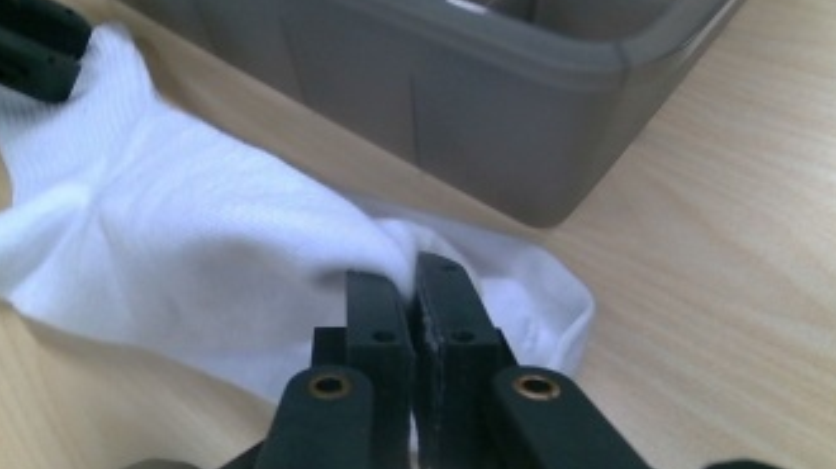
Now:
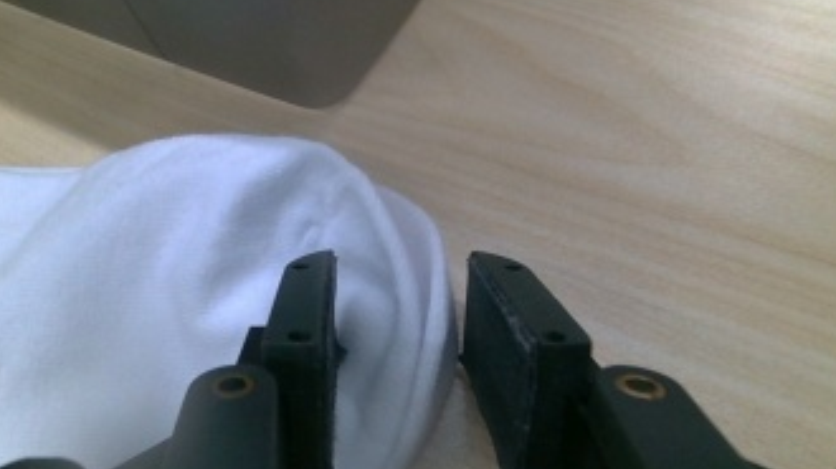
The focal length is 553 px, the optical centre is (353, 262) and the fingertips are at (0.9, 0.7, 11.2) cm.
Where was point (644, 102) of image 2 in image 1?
[797, 272]
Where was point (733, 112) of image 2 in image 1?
out of view
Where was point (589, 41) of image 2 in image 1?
[752, 214]
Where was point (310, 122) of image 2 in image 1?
[530, 236]
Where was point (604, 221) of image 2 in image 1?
[760, 358]
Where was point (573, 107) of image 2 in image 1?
[738, 264]
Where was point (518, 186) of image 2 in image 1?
[691, 317]
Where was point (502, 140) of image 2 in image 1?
[680, 279]
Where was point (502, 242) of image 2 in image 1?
[678, 358]
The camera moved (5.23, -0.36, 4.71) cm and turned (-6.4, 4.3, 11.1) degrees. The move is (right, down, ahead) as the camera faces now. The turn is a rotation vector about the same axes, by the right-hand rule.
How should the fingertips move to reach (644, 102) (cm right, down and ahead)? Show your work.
Same point in image 1: (797, 272)
Lens distortion: small
With the camera's turn undone = (797, 272) rotated by (6.4, -4.3, -11.1) degrees = (726, 133)
Parallax in x = 726 - 644 = 82 px
Pixels from centre = 726 - 353 = 373 px
Depth = (focal length · move right - pixels from centre · move ahead) / parallax = (553 · 5.23 - 373 · 4.71) / 82 = (2892.19 - 1756.83) / 82 = 1135.36 / 82 = 13.8 cm
Right of the camera = (x - centre x) · depth / focal length = (644 - 353) · 13.8 / 553 = 7.3 cm
Down from the camera = (y - centre y) · depth / focal length = (102 - 262) · 13.8 / 553 = -4.0 cm
From the fingertips = (right, down, depth) - fingertips = (7.3, -4.0, 13.8) - (0.9, 0.7, 11.2) = (6.4, -4.7, 2.6) cm
Between the fingers? no
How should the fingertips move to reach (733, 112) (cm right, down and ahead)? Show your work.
Same point in image 1: out of view, so can't triangulate
Depth ≈ 13.0 cm
Right of the camera = (x - centre x) · depth / focal length = (733 - 353) · 13.0 / 553 = 8.9 cm
Down from the camera = (y - centre y) · depth / focal length = (112 - 262) · 13.0 / 553 = -3.5 cm
From the fingertips = (right, down, depth) - fingertips = (8.9, -3.5, 13.0) - (0.9, 0.7, 11.2) = (8.0, -4.2, 1.8) cm
Between the fingers? no
